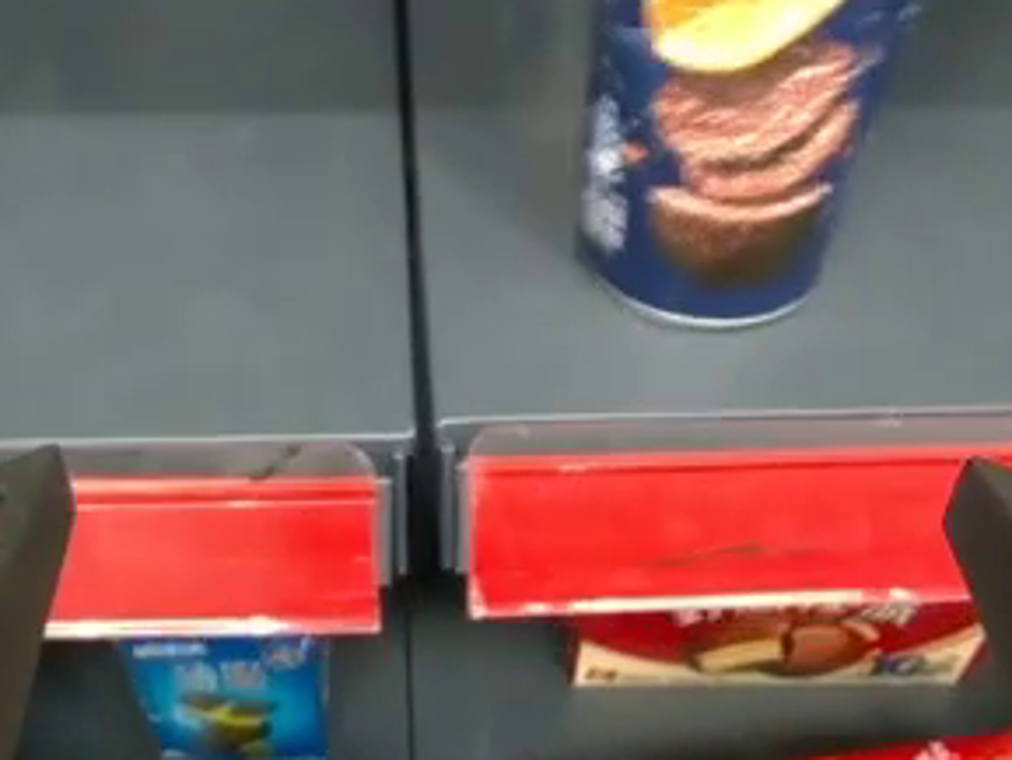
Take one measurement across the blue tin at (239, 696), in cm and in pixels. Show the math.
Real span ~ 10.0 cm
Opposite edges: (138, 696), (323, 696)
Span in pixels = 323 - 138 = 185 px
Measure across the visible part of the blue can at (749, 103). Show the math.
Real span ~ 6.4 cm
Opposite edges: (590, 87), (868, 115)
Span in pixels = sqrt((868 - 590)**2 + (115 - 87)**2) = 279 px
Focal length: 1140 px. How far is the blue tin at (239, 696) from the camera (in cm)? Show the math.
Depth = focal length * real span / span in pixels = 1140 * 10.0 / 185 = 61.6 cm
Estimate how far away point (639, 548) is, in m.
0.282
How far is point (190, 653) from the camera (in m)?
0.579
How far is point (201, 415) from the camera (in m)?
0.280
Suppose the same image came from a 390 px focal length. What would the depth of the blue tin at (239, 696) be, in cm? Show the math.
Depth = focal length * real span / span in pixels = 390 * 10.0 / 185 = 21.1 cm
